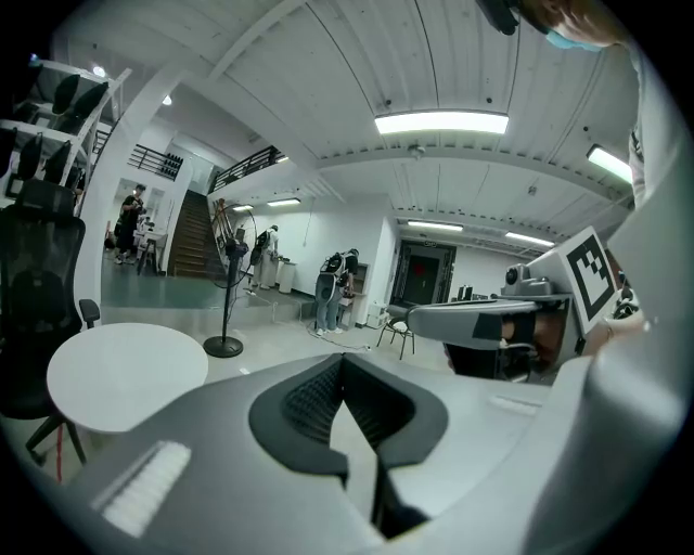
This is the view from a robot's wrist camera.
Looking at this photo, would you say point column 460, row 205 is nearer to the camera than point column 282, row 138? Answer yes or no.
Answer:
No
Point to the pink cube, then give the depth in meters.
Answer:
Not in frame
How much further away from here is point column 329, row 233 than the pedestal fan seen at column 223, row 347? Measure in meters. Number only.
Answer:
2.39
